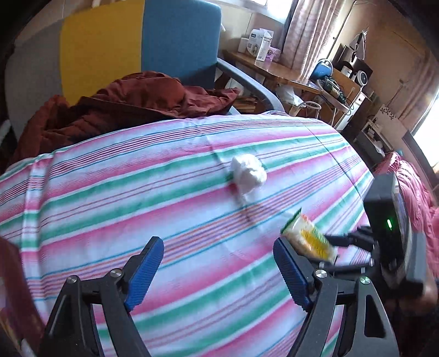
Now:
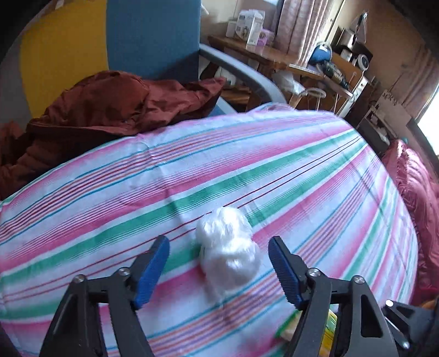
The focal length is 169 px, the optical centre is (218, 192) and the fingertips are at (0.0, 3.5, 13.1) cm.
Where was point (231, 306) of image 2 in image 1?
[250, 210]
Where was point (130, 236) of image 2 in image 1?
[190, 166]
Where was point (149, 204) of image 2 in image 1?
[201, 152]
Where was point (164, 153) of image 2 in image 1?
[207, 129]
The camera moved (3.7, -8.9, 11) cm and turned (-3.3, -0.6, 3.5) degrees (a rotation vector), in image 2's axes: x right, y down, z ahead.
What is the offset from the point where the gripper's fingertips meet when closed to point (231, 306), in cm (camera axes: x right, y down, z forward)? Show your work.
Match in image 1: (250, 210)
Lens distortion: too large to triangulate
Estimated depth ≈ 12.0 cm
Right of the camera ≈ 1.1 cm
Down from the camera ≈ 9.7 cm
From the fingertips = (right, down, depth) - fingertips = (1.1, 9.7, 12.0) - (0.0, 3.5, 13.1) = (1.1, 6.2, -1.1) cm
Between the fingers? no
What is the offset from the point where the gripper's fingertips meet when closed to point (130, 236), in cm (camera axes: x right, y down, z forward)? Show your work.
Match in image 1: (190, 166)
Lens distortion: too large to triangulate
Estimated depth ≈ 13.3 cm
Right of the camera ≈ -7.8 cm
Down from the camera ≈ 4.0 cm
From the fingertips = (right, down, depth) - fingertips = (-7.8, 4.0, 13.3) - (0.0, 3.5, 13.1) = (-7.8, 0.5, 0.2) cm
Between the fingers? no
